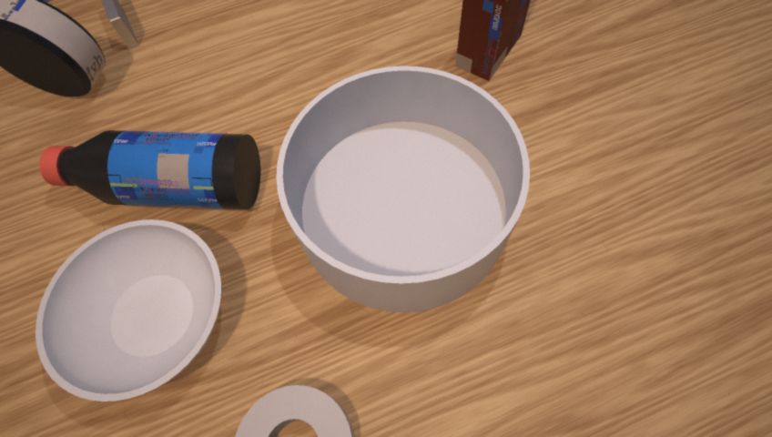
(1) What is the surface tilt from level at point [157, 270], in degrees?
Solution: Roughly 34°
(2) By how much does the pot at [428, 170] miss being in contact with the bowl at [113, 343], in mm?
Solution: Roughly 54 millimeters
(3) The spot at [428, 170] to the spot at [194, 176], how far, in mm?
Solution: Roughly 167 millimeters
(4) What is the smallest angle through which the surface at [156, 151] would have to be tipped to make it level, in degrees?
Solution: Roughly 4°
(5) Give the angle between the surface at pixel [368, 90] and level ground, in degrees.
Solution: Roughly 90°
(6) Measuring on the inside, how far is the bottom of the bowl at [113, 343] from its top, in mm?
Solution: Roughly 29 millimeters
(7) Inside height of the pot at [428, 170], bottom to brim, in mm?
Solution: Roughly 58 millimeters
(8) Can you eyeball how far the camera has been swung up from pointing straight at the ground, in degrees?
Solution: Roughly 26°
